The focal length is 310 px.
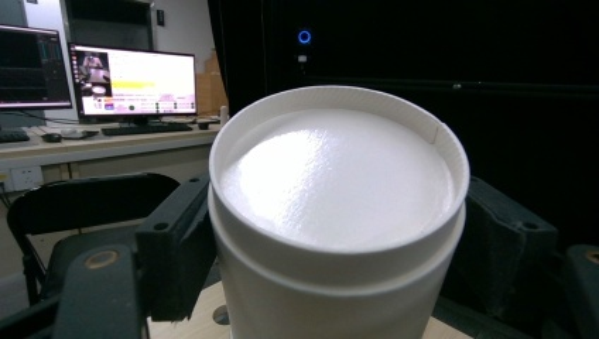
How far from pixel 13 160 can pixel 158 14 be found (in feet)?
9.196

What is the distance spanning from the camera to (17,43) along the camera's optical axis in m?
1.331

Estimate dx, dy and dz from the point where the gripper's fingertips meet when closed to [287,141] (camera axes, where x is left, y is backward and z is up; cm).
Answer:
(1.3, 2.4, 1.6)

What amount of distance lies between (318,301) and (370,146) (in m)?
0.045

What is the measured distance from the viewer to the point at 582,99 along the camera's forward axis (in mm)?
840

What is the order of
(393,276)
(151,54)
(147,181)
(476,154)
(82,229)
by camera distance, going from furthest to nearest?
(151,54) → (82,229) → (476,154) → (147,181) → (393,276)

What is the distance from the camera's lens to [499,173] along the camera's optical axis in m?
1.019

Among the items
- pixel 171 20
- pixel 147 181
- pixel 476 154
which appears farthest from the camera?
pixel 171 20

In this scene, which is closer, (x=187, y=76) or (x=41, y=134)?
(x=41, y=134)

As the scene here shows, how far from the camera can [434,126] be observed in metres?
0.087

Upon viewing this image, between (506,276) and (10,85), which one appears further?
(10,85)

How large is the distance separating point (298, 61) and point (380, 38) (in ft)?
1.423

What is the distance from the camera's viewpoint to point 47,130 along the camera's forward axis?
1.447 meters

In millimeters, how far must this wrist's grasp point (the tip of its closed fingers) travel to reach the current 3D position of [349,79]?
1277

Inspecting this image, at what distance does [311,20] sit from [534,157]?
1.036m

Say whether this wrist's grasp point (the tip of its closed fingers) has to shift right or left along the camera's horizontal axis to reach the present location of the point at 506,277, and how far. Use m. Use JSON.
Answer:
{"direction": "right", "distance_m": 0.040}

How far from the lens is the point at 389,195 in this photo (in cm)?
7.6

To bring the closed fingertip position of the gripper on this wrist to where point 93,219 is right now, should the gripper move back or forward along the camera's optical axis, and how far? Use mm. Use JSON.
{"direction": "forward", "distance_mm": 789}

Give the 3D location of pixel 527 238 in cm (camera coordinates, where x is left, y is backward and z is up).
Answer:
(-5.1, -6.8, -1.5)

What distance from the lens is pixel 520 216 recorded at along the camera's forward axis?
0.240 ft

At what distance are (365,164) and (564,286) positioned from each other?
0.050 metres

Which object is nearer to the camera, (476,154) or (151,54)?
(476,154)

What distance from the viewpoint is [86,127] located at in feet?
5.113

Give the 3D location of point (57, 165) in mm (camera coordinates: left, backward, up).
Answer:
(997, -1249, 16)

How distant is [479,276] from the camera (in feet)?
0.263

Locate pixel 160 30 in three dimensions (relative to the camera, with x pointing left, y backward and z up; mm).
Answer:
(1556, -3399, 1556)

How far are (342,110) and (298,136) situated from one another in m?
0.020
